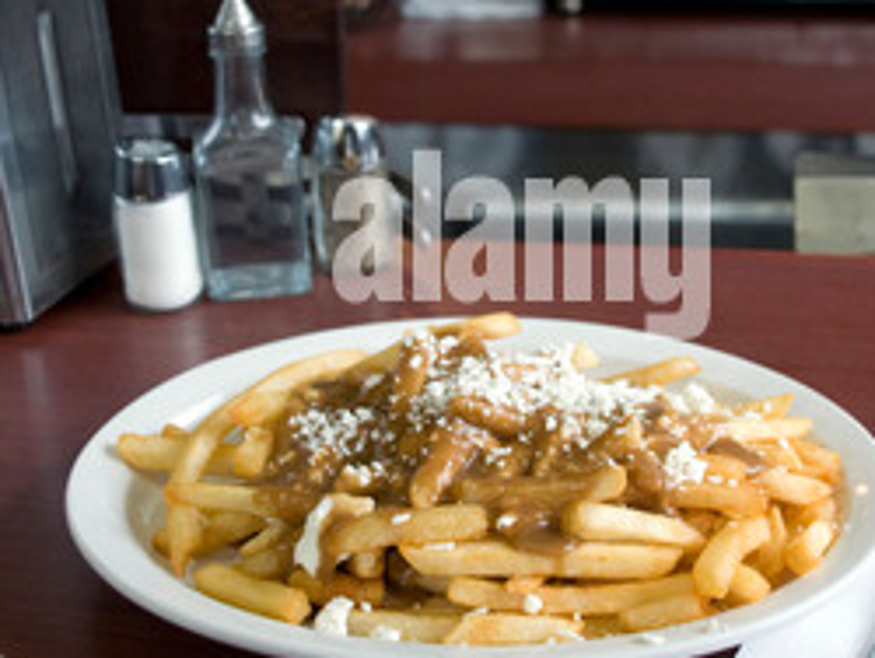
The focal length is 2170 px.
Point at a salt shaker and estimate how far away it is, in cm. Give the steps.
Location: (155, 225)
Opposite edges: (145, 138), (166, 309)
Size in pixels = sqrt((166 - 145)^2 + (309 - 138)^2) = 172 px
True size ≈ 8.1 cm
Depth = focal length * true size / size in pixels = 2170 * 8.1 / 172 = 102.2 cm
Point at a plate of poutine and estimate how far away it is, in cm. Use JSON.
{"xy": [481, 498], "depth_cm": 77.5}
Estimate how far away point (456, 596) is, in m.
0.744
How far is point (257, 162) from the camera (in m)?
1.040
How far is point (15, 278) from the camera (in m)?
1.007
